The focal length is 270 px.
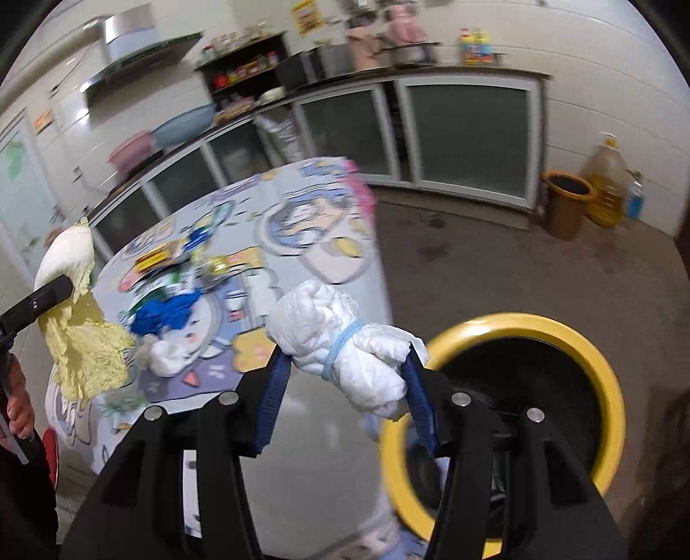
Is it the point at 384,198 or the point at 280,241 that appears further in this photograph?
the point at 384,198

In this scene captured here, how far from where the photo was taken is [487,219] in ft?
3.77

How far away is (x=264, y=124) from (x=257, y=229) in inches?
59.48

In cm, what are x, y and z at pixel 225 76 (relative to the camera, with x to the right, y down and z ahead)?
(-104.6, -178.0, 162.7)

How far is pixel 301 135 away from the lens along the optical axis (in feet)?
5.18

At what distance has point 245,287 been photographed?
354 millimetres

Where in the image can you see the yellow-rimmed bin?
(603, 370)

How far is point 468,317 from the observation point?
0.83m

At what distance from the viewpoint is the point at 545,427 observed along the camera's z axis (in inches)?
2.12

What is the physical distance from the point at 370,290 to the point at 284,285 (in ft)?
0.37

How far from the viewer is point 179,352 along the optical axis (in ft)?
0.92

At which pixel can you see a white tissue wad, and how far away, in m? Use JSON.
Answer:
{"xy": [310, 323], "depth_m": 0.099}

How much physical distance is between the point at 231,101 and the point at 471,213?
1.83 m

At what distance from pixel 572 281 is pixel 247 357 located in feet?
3.77

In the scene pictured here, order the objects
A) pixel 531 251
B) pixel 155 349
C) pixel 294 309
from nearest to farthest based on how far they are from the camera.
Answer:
1. pixel 294 309
2. pixel 155 349
3. pixel 531 251

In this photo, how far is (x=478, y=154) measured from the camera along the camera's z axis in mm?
957

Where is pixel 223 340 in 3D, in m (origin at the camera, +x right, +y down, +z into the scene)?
(-0.147, 0.073, 0.292)

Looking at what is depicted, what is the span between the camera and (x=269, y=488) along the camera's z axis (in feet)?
0.52

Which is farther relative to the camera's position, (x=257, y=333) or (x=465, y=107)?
(x=465, y=107)
